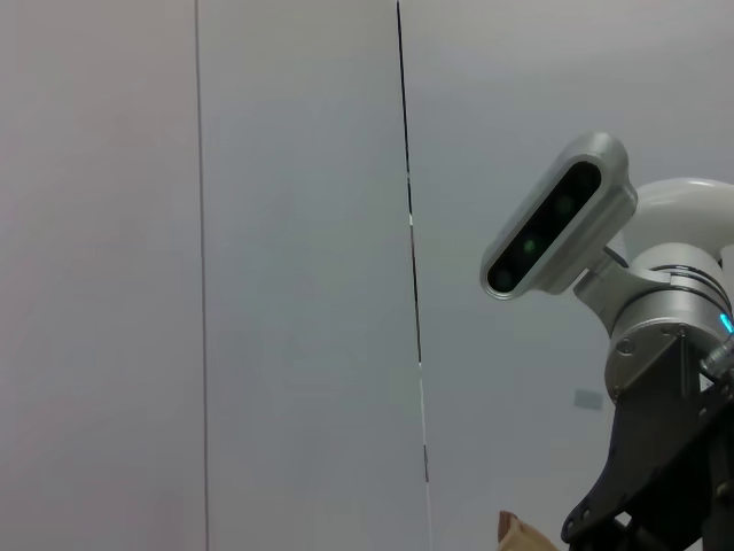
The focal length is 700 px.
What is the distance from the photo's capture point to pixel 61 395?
41.0 cm

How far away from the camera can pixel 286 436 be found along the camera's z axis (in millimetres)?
606

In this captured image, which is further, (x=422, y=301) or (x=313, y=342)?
(x=422, y=301)

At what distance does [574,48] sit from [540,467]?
49.9 centimetres

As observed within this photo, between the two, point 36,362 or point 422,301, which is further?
point 422,301

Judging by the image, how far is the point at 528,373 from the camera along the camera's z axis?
2.763 feet

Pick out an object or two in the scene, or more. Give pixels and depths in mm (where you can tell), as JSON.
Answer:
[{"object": "bag", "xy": [522, 534]}, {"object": "grey panelled wall", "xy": [288, 230], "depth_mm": 646}]

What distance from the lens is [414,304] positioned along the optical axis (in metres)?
0.893

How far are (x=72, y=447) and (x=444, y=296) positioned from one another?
553 millimetres

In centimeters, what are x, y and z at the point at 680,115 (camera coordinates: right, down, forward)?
(36.0, -18.3, 79.1)

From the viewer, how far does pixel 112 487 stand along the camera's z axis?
0.436 m

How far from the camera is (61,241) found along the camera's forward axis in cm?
42.3

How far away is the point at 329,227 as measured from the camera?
0.715 m

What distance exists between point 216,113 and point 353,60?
282 millimetres

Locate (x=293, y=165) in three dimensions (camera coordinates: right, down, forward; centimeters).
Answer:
(-6.3, -10.7, 66.4)

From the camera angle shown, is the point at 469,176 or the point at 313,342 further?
the point at 469,176

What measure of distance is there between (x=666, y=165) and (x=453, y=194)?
24.5 cm

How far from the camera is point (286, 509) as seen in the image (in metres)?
0.595
